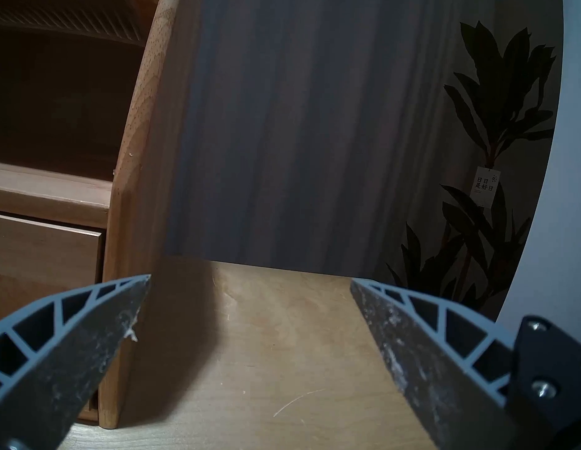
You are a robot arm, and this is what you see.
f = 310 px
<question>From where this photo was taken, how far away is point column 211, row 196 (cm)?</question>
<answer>105.3 cm</answer>
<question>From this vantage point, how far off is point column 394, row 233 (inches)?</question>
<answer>50.8 in</answer>
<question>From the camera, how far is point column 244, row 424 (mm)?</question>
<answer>244 mm</answer>
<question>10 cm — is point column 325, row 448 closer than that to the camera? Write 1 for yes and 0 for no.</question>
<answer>0</answer>
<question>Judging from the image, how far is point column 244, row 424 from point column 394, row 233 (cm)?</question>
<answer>115.4 cm</answer>
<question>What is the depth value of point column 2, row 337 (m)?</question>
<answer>0.051 m</answer>
